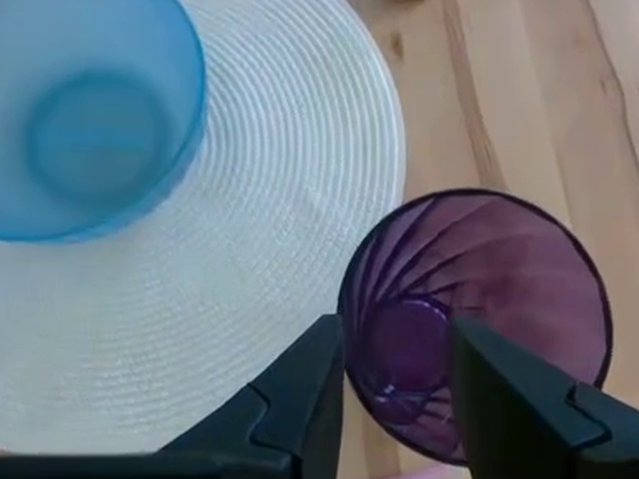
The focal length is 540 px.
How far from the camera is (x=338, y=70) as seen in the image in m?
0.36

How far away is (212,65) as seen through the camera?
36.9cm

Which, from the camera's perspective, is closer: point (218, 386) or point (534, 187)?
point (218, 386)

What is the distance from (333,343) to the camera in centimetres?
9.1

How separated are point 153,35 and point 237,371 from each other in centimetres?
20.7

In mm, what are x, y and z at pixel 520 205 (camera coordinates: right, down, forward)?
(68, -12, 180)

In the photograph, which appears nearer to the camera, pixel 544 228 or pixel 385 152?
pixel 544 228

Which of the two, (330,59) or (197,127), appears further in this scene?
(330,59)

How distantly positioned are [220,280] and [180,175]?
70 mm

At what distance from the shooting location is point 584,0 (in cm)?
37.6

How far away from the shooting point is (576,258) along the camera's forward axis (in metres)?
0.18

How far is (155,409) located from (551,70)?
33.5 cm

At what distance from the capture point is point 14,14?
1.092 ft

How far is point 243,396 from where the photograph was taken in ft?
0.24

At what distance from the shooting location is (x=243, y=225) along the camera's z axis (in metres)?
0.34

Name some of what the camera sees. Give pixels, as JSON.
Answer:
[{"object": "purple cup", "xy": [485, 313]}]

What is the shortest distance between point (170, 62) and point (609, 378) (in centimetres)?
32.8

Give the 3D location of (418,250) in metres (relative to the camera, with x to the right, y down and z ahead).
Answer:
(0.035, 0.004, 0.190)
